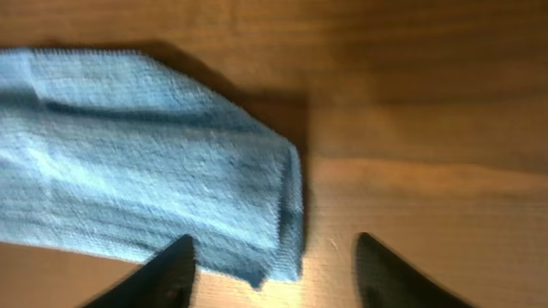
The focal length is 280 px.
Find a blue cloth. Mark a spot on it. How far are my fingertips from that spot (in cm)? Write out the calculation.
Where the fingertips would meet: at (270, 254), depth ~ 9.5 cm
Blue cloth: at (141, 163), depth ~ 13.8 cm
Forward = object depth - fingertip depth = 13.8 - 9.5 = 4.3 cm
Right of the fingertips ~ -6.5 cm
Down from the fingertips ~ -2.9 cm
Straight-line distance = sqrt(forward**2 + right**2 + down**2) = sqrt(4.3**2 + (-6.5)**2 + (-2.9)**2) = 8.3 cm
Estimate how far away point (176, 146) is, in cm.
13.3
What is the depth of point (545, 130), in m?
0.123
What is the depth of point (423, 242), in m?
0.147
